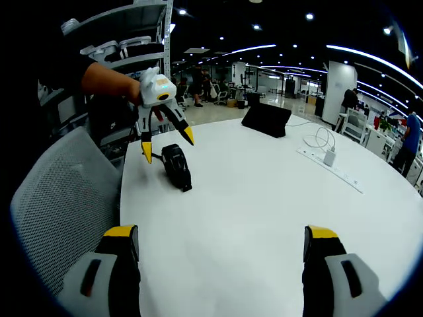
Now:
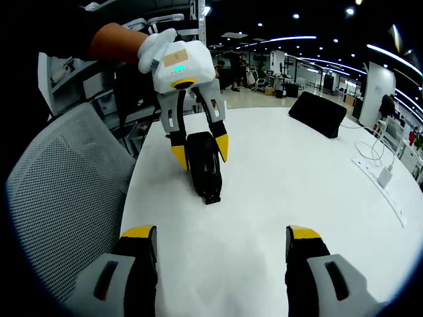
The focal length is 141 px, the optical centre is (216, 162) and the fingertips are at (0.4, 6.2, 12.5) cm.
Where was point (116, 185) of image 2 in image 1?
[108, 197]
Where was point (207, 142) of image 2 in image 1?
[175, 149]
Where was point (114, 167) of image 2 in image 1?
[105, 181]
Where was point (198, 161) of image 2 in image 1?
[172, 161]
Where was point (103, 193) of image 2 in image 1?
[98, 205]
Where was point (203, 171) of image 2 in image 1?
[177, 168]
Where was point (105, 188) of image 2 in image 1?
[99, 201]
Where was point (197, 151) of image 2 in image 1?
[169, 157]
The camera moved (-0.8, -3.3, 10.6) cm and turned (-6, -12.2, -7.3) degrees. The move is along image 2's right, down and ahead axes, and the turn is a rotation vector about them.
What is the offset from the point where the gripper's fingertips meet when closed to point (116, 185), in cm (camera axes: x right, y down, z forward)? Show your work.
In image 1: (108, 197)
Lens distortion: too large to triangulate
Estimated depth ~ 23.2 cm
Right of the camera ~ -20.6 cm
Down from the camera ~ 4.7 cm
Offset = (right, down, depth) - fingertips = (-20.6, 4.7, 23.2) - (0.4, 6.2, 12.5) = (-21.0, -1.5, 10.7) cm
Would the fingertips close on that exact spot? no
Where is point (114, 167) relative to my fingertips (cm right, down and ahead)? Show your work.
In image 1: (105, 181)
Lens distortion: too large to triangulate
Estimated depth ~ 24.4 cm
Right of the camera ~ -22.2 cm
Down from the camera ~ 1.1 cm
Offset = (right, down, depth) - fingertips = (-22.2, 1.1, 24.4) - (0.4, 6.2, 12.5) = (-22.6, -5.1, 11.9) cm
Would the fingertips close on that exact spot? no
